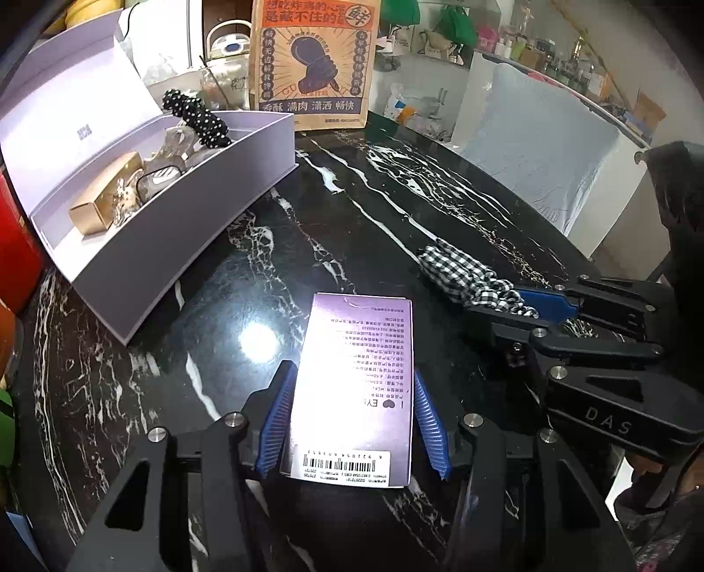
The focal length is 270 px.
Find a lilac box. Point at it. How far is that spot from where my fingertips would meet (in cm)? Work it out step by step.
Where the fingertips would meet: at (350, 368), depth ~ 13.1 cm
Lilac box: at (353, 400), depth ~ 10.4 cm
Forward = object depth - fingertip depth = 10.4 - 13.1 = -2.7 cm
Right of the fingertips ~ 0.1 cm
Down from the fingertips ~ 0.7 cm
Total distance = sqrt(forward**2 + right**2 + down**2) = sqrt((-2.7)**2 + 0.1**2 + 0.7**2) = 2.8 cm
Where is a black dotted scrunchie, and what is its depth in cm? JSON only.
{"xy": [211, 130], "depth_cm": 20.2}
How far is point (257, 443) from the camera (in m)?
0.069
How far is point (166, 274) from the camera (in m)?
0.143
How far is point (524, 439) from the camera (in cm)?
6.5
